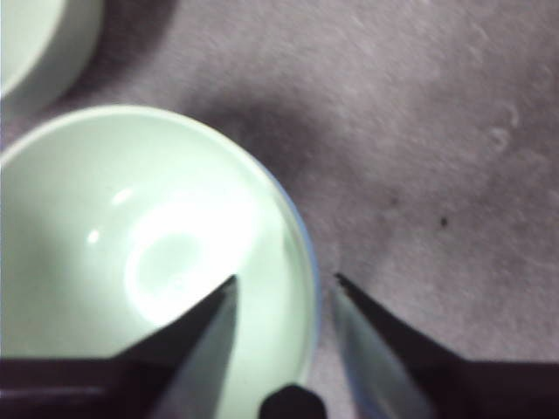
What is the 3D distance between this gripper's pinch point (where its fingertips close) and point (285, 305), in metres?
0.04

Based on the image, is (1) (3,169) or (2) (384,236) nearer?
(1) (3,169)

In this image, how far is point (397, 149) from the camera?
0.624 ft

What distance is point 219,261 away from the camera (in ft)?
0.64

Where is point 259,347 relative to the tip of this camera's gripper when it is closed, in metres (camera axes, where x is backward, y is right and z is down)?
(-0.041, -0.012, 0.036)

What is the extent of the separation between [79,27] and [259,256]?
0.13 m

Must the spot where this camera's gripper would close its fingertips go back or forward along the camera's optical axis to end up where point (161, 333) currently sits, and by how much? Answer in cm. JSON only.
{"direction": "back", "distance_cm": 4.4}

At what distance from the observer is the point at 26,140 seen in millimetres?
150

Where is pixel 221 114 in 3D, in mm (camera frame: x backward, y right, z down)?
(-205, -34, -49)

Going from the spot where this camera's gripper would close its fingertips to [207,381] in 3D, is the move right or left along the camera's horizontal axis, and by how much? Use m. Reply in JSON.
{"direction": "left", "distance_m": 0.019}

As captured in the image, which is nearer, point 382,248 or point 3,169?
point 3,169

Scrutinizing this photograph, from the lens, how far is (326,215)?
19.5 cm

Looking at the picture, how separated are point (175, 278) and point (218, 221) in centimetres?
3.7

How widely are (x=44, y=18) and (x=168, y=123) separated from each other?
13.7cm

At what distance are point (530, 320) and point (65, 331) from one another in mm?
210

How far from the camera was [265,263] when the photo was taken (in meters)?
0.18

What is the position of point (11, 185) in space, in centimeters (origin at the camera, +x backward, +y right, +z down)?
(-15.5, -10.8, -0.9)

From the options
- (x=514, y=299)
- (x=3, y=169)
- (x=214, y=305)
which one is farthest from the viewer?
(x=514, y=299)

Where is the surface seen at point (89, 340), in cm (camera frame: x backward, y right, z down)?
(-18.5, -9.2, 6.2)

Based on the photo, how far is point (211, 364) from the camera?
9.9cm

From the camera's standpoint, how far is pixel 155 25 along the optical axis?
0.21 metres

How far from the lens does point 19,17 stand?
22.2 centimetres

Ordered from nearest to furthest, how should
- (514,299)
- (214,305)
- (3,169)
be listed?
(214,305)
(3,169)
(514,299)

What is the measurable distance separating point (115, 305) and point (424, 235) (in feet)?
0.51

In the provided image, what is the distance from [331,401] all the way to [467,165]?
130mm

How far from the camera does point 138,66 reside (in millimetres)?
213

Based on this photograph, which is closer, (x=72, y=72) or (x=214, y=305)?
(x=214, y=305)
